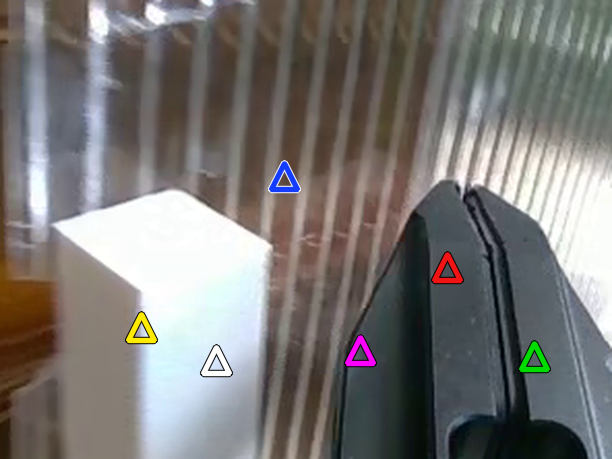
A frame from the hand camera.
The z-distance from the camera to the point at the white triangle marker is 10 centimeters.
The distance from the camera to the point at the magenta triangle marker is 8 centimeters.
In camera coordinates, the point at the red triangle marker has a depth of 8 centimeters.
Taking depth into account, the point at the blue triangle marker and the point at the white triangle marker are 4 centimeters apart.
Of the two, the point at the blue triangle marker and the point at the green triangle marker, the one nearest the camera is the point at the green triangle marker.
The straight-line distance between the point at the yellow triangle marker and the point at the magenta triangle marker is 3 centimeters.
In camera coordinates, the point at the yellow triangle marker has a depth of 9 centimeters.
